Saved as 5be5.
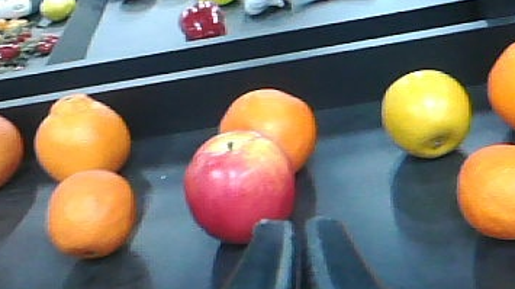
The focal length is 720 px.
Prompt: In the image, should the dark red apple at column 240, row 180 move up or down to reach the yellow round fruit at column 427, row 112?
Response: Up

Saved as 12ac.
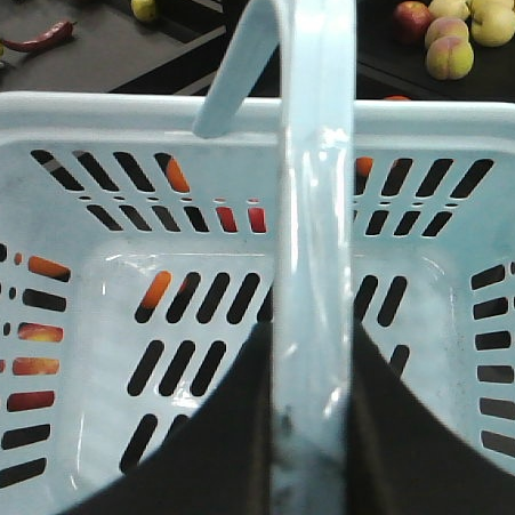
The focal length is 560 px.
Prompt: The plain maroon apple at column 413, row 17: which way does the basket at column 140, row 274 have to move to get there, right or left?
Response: Right

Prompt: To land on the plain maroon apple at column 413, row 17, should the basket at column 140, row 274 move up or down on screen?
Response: Up

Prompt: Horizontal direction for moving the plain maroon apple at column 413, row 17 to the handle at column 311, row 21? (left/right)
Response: Left

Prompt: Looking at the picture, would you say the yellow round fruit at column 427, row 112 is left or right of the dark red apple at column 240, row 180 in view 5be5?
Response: Right

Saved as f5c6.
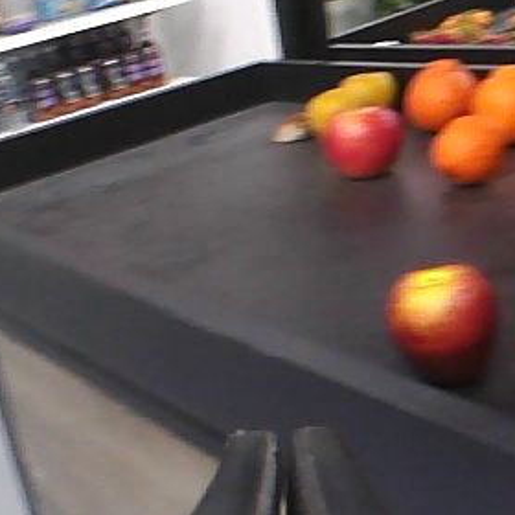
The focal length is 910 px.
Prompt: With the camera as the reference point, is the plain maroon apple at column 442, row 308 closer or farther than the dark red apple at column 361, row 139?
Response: Closer

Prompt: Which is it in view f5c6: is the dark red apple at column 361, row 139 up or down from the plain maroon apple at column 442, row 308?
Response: Up

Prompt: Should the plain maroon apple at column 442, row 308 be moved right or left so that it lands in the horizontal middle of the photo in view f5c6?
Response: Left

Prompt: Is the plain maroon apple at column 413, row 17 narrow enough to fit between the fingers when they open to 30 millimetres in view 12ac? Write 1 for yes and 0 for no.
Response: 0

